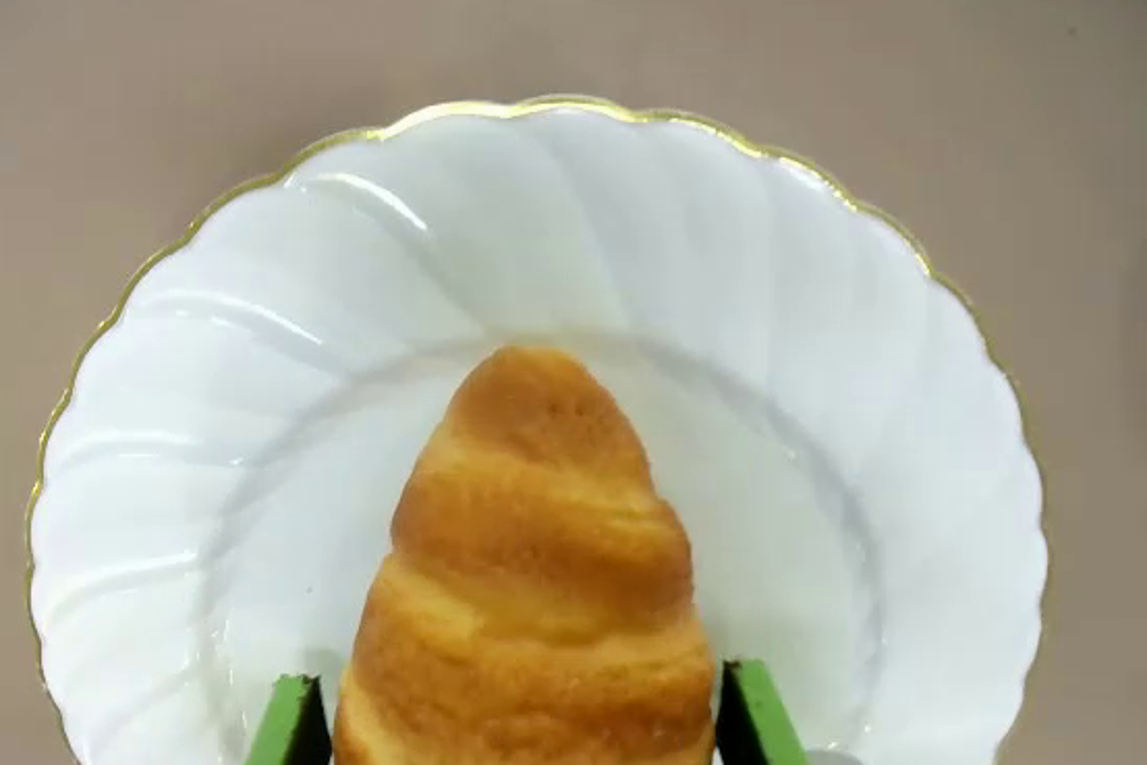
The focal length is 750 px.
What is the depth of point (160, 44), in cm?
11.9
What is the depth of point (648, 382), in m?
0.126
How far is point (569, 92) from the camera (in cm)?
11.9
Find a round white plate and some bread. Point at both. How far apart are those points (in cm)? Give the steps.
Round white plate: at (237, 388), depth ≈ 12.9 cm
Bread: at (525, 660), depth ≈ 10.8 cm
Difference across the image ≈ 6.6 cm
Depth difference = 12.9 − 10.8 = 2.1 cm
Straight-line distance = √(difference across the image² + depth difference²) = √(6.6² + 2.1²) = 6.9 cm
